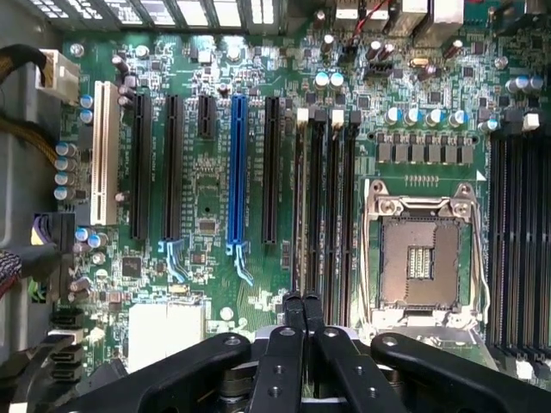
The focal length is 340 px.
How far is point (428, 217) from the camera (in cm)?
21.2
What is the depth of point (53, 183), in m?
0.214
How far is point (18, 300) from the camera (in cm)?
19.7
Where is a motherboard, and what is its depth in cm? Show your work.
Location: (238, 171)
Opposite edges: (56, 190), (488, 184)
Size in the image = sqrt((488 - 56)**2 + (190 - 184)**2) = 432 px
Real size ~ 26.9 cm
Distance = focal length * real size / size in the image = 340 * 26.9 / 432 = 21.2 cm
